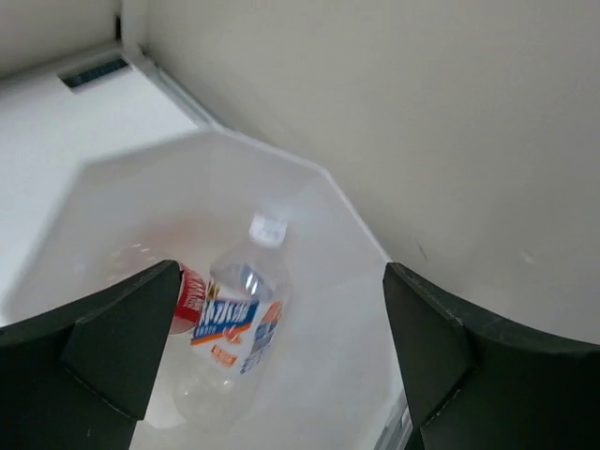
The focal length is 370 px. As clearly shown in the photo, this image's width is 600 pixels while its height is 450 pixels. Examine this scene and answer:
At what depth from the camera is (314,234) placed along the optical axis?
0.297 m

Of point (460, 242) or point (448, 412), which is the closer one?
point (448, 412)

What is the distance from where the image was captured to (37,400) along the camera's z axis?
6.9 centimetres

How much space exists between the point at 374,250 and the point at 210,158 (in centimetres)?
13.4

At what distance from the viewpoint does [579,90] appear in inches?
13.77

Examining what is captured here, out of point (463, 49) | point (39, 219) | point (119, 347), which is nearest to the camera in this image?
point (119, 347)

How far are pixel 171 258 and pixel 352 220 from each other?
175 millimetres

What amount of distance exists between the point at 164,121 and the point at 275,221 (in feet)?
1.185

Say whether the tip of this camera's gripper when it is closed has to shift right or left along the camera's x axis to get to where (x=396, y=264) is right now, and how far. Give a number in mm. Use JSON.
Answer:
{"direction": "right", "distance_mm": 44}

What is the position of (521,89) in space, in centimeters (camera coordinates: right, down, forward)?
(23.8, -14.4, 37.8)

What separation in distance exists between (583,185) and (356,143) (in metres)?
0.274

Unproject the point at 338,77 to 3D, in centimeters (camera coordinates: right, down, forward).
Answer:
(6.1, -20.1, 48.7)

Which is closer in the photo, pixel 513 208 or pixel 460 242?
pixel 513 208

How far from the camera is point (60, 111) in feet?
1.690

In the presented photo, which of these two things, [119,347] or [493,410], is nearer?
[493,410]

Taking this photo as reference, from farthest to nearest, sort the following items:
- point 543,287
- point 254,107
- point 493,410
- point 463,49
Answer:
point 254,107
point 543,287
point 463,49
point 493,410

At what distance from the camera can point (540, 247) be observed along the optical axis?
1.546 feet

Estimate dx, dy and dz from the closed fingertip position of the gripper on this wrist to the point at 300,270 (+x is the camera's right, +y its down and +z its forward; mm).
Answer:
(12, 20, 176)

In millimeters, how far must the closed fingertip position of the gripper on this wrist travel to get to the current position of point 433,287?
61

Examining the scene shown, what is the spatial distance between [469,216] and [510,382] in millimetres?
488

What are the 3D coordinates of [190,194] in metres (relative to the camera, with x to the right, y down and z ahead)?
(-0.079, -0.026, 0.285)

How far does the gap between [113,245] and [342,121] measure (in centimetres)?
37.3

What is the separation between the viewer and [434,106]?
44.0cm

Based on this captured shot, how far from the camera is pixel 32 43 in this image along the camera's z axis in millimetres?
509

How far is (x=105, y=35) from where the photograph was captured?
0.594 m

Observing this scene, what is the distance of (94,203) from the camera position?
0.706 ft

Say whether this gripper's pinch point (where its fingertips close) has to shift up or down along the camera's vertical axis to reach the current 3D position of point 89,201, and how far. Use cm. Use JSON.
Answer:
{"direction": "up", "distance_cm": 3.3}
